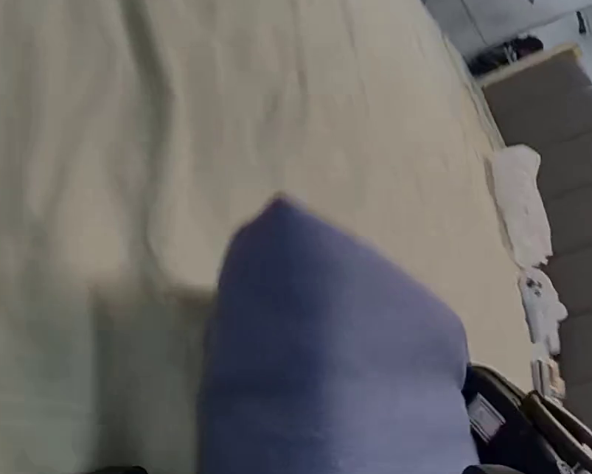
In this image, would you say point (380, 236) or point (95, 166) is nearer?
point (95, 166)

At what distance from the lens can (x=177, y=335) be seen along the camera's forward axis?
124mm

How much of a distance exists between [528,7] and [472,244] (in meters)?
2.977

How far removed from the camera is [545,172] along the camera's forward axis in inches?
40.36

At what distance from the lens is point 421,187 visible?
1.190 feet

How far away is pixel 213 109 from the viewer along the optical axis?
17.2 centimetres

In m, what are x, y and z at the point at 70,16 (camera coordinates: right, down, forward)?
(-0.082, -0.082, 0.127)

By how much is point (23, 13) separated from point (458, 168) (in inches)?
20.47

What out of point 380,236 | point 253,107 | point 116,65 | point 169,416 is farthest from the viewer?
point 380,236

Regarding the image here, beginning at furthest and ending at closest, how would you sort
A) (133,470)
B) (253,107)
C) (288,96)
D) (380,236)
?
(380,236)
(288,96)
(253,107)
(133,470)

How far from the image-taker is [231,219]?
158 mm

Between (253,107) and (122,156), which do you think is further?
(253,107)

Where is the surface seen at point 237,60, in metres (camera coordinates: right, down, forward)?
(-0.030, -0.090, 0.200)

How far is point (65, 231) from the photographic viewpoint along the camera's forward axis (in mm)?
105

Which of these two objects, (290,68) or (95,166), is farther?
(290,68)

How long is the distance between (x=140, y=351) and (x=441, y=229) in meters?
0.315

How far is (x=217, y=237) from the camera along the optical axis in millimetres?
149

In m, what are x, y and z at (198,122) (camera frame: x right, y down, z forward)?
(-0.039, -0.046, 0.163)

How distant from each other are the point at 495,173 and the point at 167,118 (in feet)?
2.367

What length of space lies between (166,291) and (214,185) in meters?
0.049

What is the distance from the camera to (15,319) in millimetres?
87

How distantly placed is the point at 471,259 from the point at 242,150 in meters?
0.337

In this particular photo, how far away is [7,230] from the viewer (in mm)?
92
